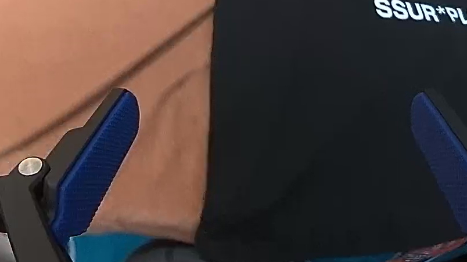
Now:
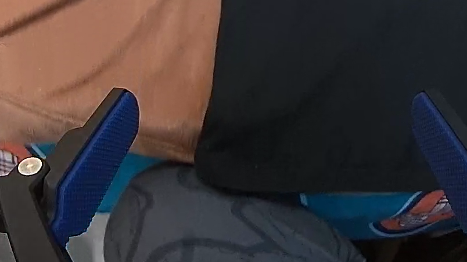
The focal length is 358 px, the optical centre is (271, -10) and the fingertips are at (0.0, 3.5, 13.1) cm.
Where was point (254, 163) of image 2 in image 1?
[247, 245]
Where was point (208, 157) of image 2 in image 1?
[207, 243]
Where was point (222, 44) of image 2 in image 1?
[213, 146]
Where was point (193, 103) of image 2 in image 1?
[191, 201]
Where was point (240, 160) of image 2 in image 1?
[235, 243]
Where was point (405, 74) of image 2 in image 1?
[397, 141]
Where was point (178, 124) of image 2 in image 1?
[179, 220]
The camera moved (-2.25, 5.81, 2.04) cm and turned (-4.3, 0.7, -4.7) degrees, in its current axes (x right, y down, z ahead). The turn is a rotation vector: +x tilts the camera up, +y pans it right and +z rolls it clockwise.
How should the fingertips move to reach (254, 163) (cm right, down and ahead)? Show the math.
Match in image 1: (247, 245)
Lens distortion: too large to triangulate
Depth ≈ 19.5 cm
Right of the camera ≈ -1.0 cm
Down from the camera ≈ 10.3 cm
Offset = (right, down, depth) - fingertips = (-1.0, 10.3, 19.5) - (0.0, 3.5, 13.1) = (-1.0, 6.8, 6.4) cm
Between the fingers? no
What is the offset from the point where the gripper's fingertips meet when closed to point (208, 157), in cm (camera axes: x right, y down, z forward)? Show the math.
Match in image 1: (207, 243)
Lens distortion: too large to triangulate
Depth ≈ 18.7 cm
Right of the camera ≈ -3.6 cm
Down from the camera ≈ 9.6 cm
Offset = (right, down, depth) - fingertips = (-3.6, 9.6, 18.7) - (0.0, 3.5, 13.1) = (-3.6, 6.1, 5.6) cm
Between the fingers? no
